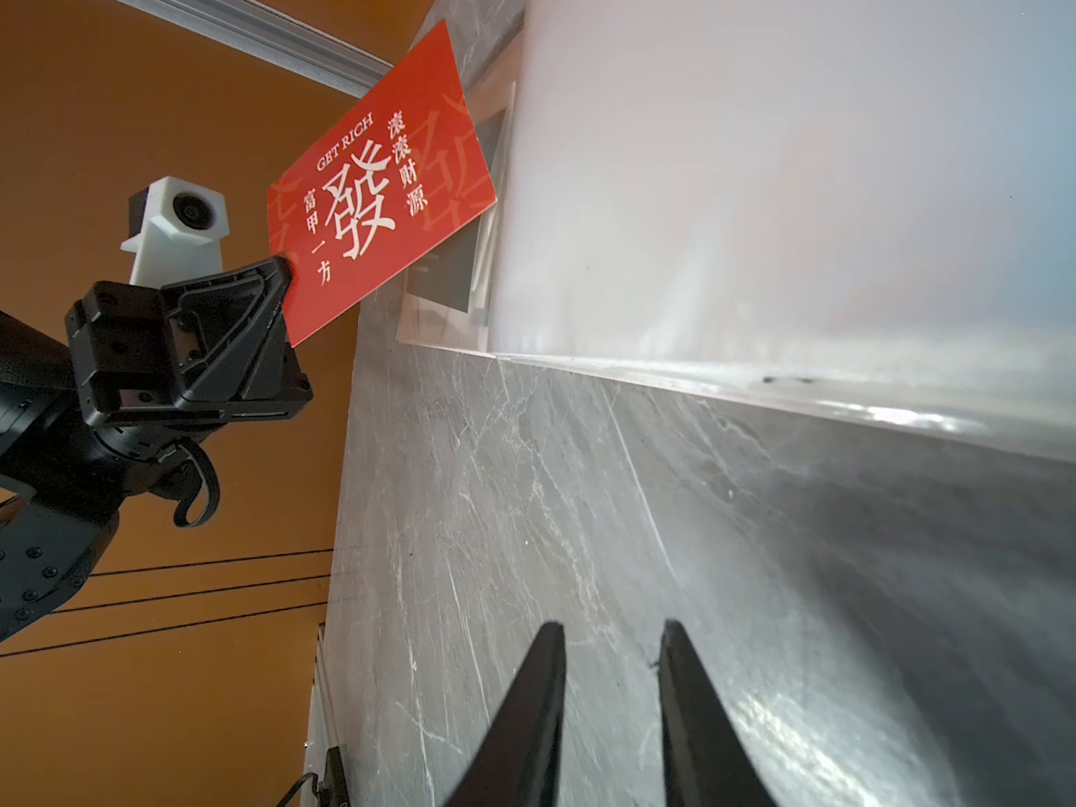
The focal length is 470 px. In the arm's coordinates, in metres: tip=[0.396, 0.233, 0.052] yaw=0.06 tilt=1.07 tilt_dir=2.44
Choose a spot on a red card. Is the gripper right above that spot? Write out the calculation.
Red card: at (388, 184)
Spot straight below the gripper: (735, 614)
Error right in the image ≈ -0.147 m
Error up in the image ≈ 0.159 m
Image right, in the arm's axes = (cos(yaw), sin(yaw)) = (cos(0.06), sin(0.06)) = (0.998, 0.060)
Image up, in the arm's axes = (-sin(yaw), cos(yaw)) = (-0.060, 0.998)
Move = error right × image right + error up × image up = -0.147 × (0.998, 0.060) + 0.159 × (-0.060, 0.998) = (-0.156, 0.150) m
Goal = tip + move = (0.396, 0.233) + (-0.156, 0.150) = (0.240, 0.383) m
Length of the move = √((-0.156)² + 0.150²) = 0.216 m
Lined up (within 0.02 m)? 0.216 ≥ 0.02, so no
